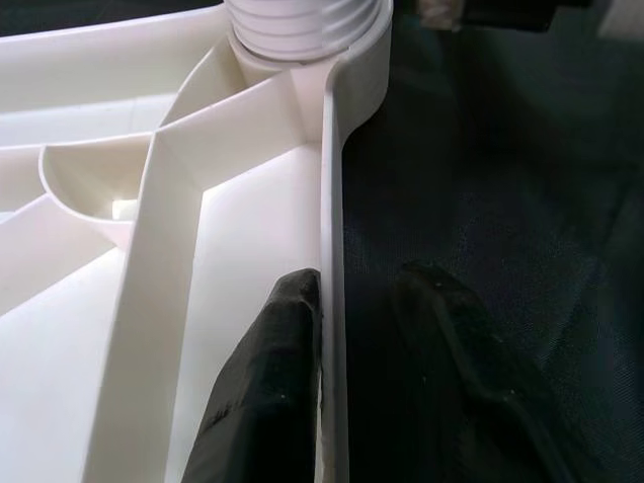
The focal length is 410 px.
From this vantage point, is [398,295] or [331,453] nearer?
[331,453]

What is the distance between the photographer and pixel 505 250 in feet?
0.307

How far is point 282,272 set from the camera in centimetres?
9.2

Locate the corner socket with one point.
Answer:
(303, 28)

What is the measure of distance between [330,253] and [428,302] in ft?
0.084

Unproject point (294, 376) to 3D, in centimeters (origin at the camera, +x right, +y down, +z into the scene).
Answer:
(-0.4, 2.0, 6.0)

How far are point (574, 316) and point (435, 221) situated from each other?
36 millimetres

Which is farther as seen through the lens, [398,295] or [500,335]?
[398,295]

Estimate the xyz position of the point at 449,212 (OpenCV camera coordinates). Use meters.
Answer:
(0.032, -0.007, 0.103)

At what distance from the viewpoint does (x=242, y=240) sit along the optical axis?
108 mm

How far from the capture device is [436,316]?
3.06 inches

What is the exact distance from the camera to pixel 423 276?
0.328ft

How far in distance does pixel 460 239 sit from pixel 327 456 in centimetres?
5.6

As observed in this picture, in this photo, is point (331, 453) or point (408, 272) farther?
point (408, 272)

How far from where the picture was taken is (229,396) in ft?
0.204

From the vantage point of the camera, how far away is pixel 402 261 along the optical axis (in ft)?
0.296

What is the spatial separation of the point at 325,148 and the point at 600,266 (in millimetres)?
76

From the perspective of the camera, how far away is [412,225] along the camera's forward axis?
100mm
